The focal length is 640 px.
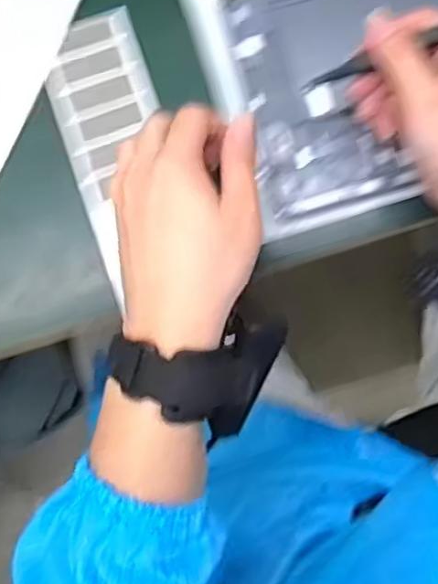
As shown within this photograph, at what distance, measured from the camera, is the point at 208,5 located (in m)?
0.421

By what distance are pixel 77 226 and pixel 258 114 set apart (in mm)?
138

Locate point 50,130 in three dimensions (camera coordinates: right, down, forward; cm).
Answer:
(-11.1, -11.0, 43.5)

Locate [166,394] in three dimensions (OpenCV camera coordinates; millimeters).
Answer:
(-23, 46, 328)

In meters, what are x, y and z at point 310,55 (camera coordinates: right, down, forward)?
(0.063, -0.166, 0.423)

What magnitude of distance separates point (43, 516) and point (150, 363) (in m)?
0.098

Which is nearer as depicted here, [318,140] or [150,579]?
[150,579]

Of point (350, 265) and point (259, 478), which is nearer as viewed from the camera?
point (259, 478)

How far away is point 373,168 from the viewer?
1.331 feet

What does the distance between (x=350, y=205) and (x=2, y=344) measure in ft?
0.779

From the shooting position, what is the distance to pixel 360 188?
0.408 m

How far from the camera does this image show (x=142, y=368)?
0.329 metres

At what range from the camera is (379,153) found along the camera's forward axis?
1.333 ft

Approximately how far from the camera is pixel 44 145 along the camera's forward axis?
1.425 ft

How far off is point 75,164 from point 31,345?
4.62 inches

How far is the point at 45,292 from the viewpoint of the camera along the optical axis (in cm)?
43.1

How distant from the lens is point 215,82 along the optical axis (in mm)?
419

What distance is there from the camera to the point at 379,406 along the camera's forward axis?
41.97 inches

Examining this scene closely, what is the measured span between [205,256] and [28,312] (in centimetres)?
15.4

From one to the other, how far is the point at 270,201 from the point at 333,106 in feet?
0.259

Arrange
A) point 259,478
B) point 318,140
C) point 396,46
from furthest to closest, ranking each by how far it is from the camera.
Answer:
point 259,478
point 318,140
point 396,46

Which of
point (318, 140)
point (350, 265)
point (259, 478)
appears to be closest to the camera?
point (318, 140)
